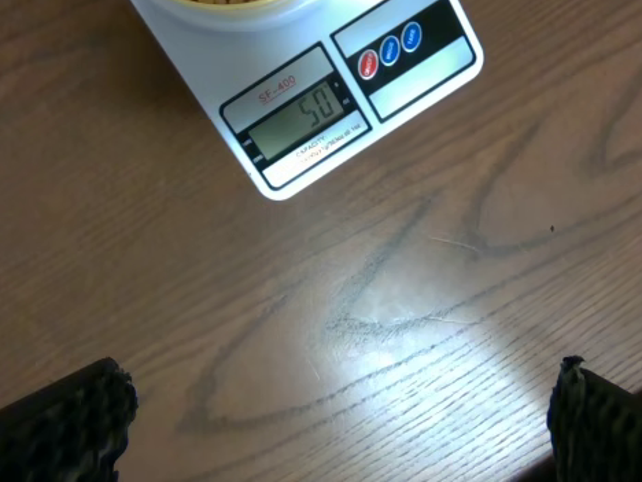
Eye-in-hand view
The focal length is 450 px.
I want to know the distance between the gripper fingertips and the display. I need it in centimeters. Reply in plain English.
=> Measured at the fingertips, my distance to the display is 18.5 cm.
